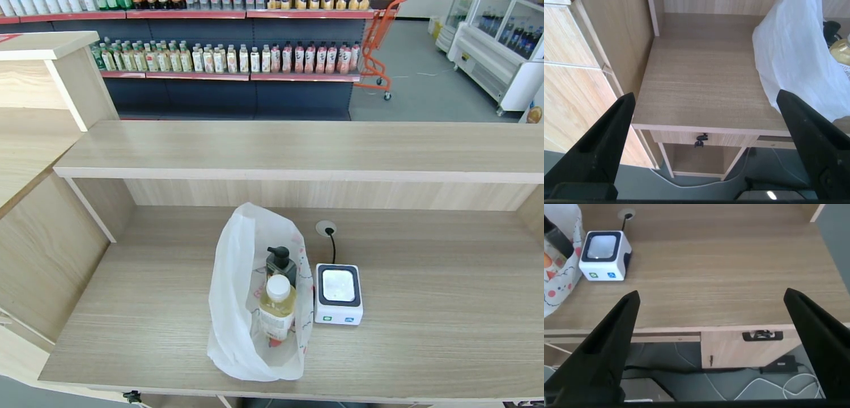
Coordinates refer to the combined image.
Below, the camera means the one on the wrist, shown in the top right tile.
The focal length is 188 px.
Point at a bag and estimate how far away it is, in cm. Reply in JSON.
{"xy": [801, 62], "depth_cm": 37.3}
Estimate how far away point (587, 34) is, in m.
0.314
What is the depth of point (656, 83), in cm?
48.3
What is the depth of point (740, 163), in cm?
105.4
